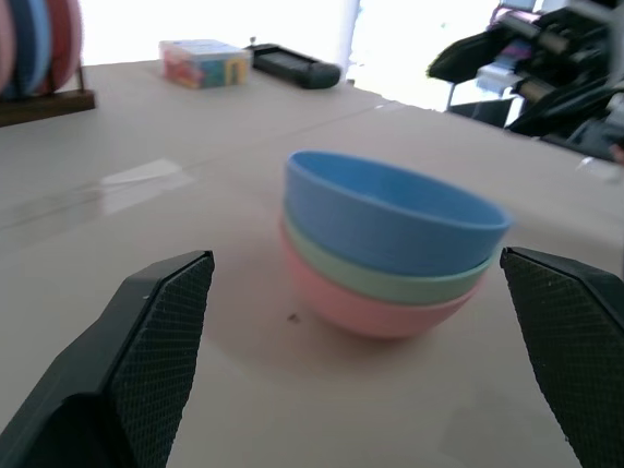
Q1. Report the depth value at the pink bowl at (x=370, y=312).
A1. About 0.225 m

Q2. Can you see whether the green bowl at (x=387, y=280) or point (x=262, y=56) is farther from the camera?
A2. Point (x=262, y=56)

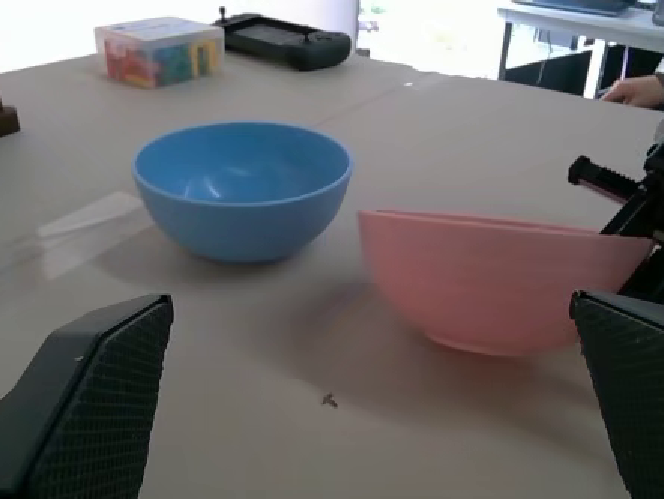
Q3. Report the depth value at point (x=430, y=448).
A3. About 0.236 m

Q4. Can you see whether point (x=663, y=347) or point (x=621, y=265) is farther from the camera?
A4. Point (x=621, y=265)

